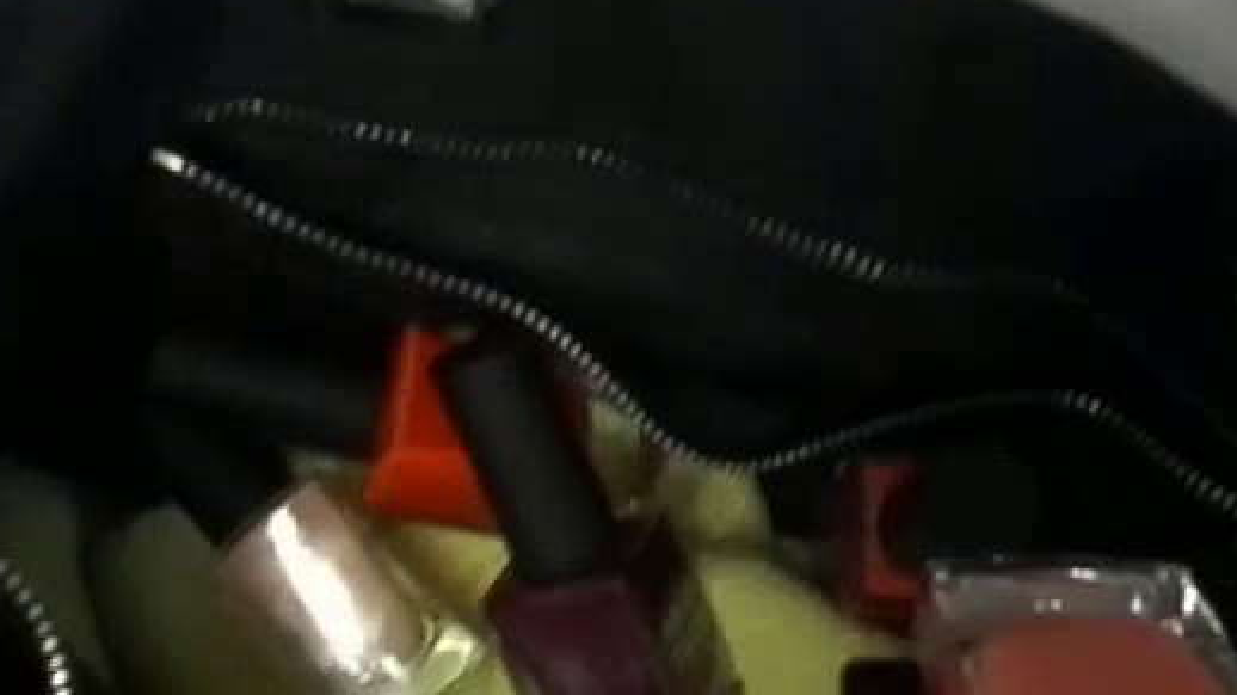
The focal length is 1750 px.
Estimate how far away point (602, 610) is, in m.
0.267
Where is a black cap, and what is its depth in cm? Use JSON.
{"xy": [495, 376], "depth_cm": 25.8}
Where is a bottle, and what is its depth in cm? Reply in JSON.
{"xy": [602, 614], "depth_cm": 26.7}
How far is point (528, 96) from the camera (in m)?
0.245
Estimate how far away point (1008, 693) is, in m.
0.149
